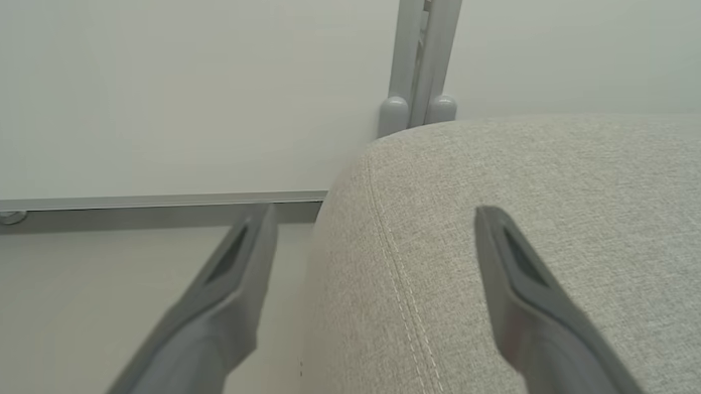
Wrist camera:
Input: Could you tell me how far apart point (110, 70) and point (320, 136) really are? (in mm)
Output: The distance is about 277 millimeters.
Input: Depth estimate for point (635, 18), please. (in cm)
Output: Depth: 64.5 centimeters.
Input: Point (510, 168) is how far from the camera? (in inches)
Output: Somewhere near 13.2 inches.
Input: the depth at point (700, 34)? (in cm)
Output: Maybe 67.2 centimeters.
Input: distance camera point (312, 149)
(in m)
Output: Estimated at 0.701 meters.
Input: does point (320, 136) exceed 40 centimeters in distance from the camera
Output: Yes
